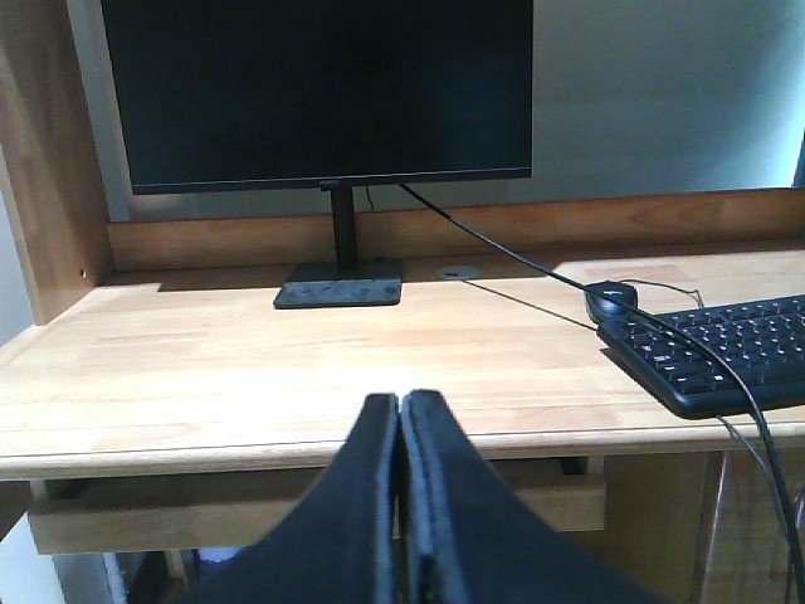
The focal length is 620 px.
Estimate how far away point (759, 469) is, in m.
0.562
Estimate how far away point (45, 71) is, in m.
0.838
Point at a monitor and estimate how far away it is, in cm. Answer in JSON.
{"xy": [328, 95], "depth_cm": 79.7}
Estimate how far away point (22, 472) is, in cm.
54.5
